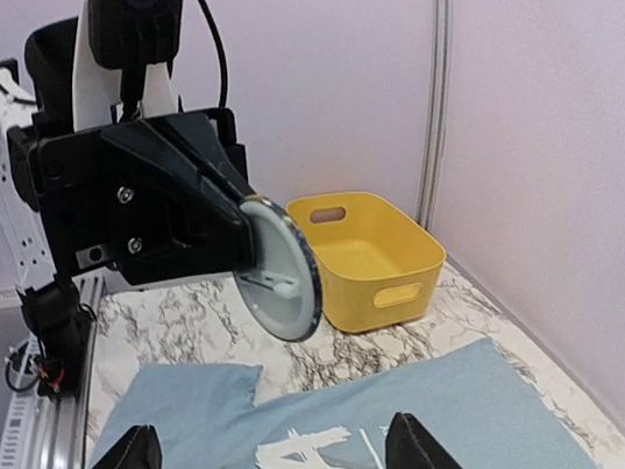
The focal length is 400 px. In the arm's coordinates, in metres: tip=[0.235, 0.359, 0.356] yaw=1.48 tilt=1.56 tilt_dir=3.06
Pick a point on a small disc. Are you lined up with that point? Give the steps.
Small disc: pixel (282, 291)
Spot straight below the gripper: below the picture
Gap right in the picture ≈ 0.006 m
Gap up in the picture ≈ 0.033 m
Picture right, in the arm's axes = (cos(yaw), sin(yaw)) = (cos(1.48), sin(1.48)) = (0.091, 0.996)
Picture up, in the arm's axes = (-sin(yaw), cos(yaw)) = (-0.996, 0.091)
Move = gap right · picture right + gap up · picture up = 0.006 · (0.091, 0.996) + 0.033 · (-0.996, 0.091) = (-0.032, 0.009) m
Target = tip + move = (0.235, 0.359) + (-0.032, 0.009) = (0.203, 0.368) m
Distance to move = √((-0.032)² + 0.009²) = 0.033 m
Lined up (within 0.02 m)? 0.033 ≥ 0.02, so no
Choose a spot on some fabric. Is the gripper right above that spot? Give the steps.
Fabric: pixel (299, 457)
Spot straight below the gripper: below the picture
Gap right in the picture ≈ 0.034 m
Gap up in the picture ≈ 0.206 m
Picture right, in the arm's axes = (cos(yaw), sin(yaw)) = (cos(1.48), sin(1.48)) = (0.091, 0.996)
Picture up, in the arm's axes = (-sin(yaw), cos(yaw)) = (-0.996, 0.091)
Move = gap right · picture right + gap up · picture up = 0.034 · (0.091, 0.996) + 0.206 · (-0.996, 0.091) = (-0.202, 0.053) m
Target = tip + move = (0.235, 0.359) + (-0.202, 0.053) = (0.033, 0.412) m
Distance to move = √((-0.202)² + 0.053²) = 0.209 m
Lined up (within 0.02 m)? 0.209 ≥ 0.02, so no
